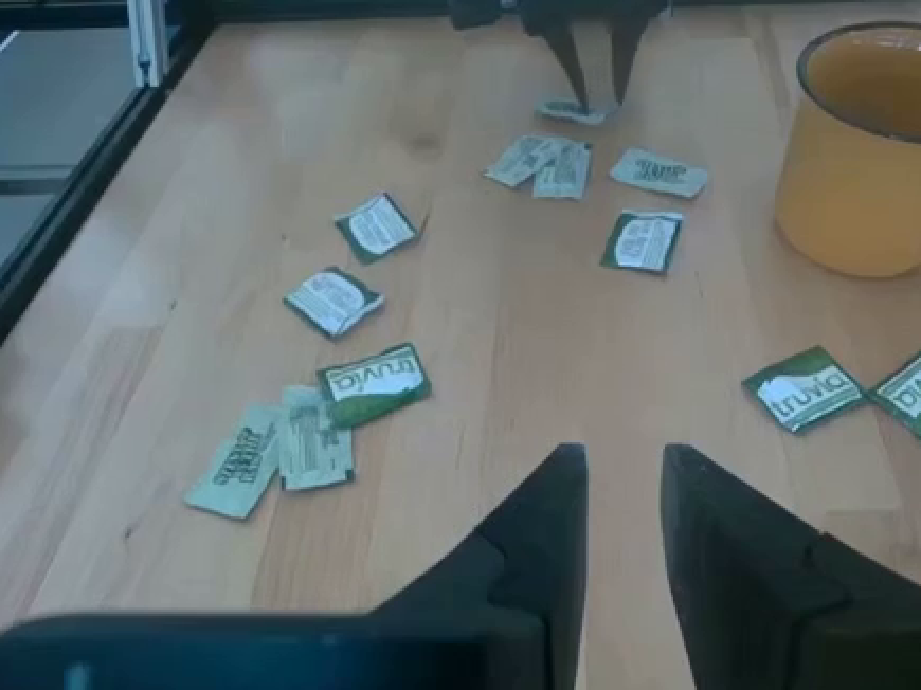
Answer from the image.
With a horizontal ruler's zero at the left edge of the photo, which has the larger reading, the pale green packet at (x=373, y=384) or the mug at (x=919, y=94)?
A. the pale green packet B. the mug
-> B.
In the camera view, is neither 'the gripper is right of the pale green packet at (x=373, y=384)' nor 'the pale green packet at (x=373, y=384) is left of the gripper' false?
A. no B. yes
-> B.
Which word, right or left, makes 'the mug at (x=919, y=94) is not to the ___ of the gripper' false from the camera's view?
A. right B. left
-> A.
